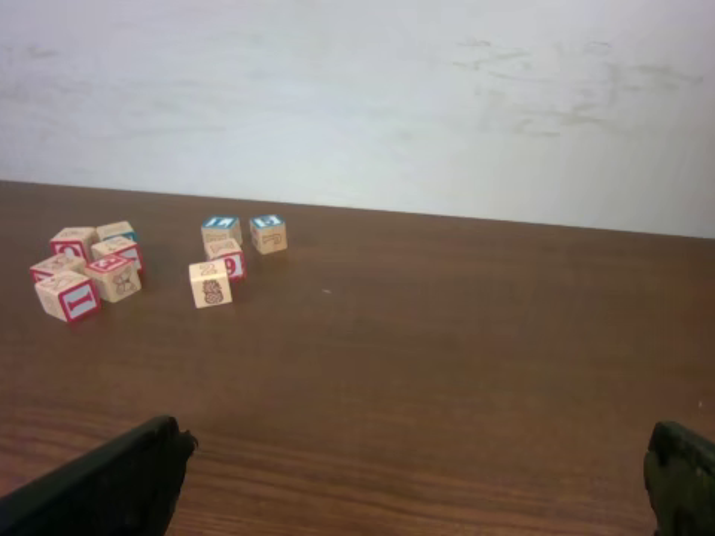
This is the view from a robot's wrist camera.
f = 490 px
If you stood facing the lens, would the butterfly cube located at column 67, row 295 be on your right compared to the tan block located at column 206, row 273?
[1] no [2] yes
[2]

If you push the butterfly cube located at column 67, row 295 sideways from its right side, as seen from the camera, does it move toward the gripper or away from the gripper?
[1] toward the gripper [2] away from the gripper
[2]

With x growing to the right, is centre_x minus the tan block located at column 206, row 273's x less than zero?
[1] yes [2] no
[2]

